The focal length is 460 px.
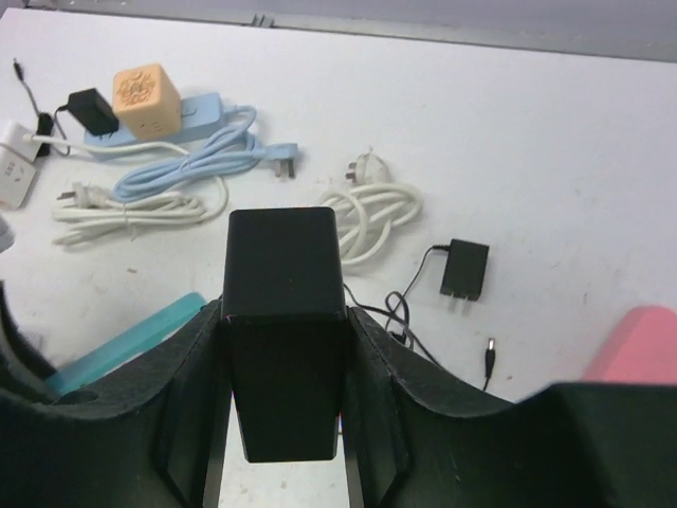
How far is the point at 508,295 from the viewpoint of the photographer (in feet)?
1.458

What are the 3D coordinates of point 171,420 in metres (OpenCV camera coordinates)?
(-0.025, 0.025, 0.068)

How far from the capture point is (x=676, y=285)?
43.4 cm

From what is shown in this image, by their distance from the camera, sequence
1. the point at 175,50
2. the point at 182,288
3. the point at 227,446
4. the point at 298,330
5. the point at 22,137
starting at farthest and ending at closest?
the point at 175,50, the point at 22,137, the point at 182,288, the point at 227,446, the point at 298,330

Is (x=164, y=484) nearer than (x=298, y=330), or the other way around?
(x=164, y=484)

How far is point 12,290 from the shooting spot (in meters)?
0.498

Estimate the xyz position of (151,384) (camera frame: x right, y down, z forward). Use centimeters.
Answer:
(-3.2, 2.3, 7.6)

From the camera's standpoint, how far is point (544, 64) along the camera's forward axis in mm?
529

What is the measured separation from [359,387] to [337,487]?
1.140ft

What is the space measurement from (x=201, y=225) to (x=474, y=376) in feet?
1.042

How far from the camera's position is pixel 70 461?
1.67 inches

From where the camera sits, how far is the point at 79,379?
1.055 ft

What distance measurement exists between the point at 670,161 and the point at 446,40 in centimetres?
26.7

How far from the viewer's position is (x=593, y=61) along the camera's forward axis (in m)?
0.523

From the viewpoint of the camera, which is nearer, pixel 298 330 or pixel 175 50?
pixel 298 330

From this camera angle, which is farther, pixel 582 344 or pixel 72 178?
pixel 72 178

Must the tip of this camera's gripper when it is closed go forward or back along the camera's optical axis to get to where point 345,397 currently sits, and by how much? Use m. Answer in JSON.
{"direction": "back", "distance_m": 0.024}

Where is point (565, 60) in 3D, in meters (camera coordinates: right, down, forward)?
(0.248, -0.213, 0.527)

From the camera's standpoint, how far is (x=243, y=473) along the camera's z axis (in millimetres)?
411

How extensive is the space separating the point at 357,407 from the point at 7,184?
1.909 feet

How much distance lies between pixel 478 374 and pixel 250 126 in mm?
365

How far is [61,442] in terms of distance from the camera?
0.133 ft

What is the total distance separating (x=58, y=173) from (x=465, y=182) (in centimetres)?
48.9

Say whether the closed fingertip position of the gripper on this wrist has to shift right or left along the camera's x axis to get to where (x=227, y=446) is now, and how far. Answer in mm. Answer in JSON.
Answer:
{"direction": "left", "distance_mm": 86}

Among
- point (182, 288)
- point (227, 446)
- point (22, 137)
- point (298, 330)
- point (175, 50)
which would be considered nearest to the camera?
point (298, 330)

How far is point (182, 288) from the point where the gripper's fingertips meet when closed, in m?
0.363

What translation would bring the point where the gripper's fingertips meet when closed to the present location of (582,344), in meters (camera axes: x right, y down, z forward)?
(0.231, 0.062, 0.276)
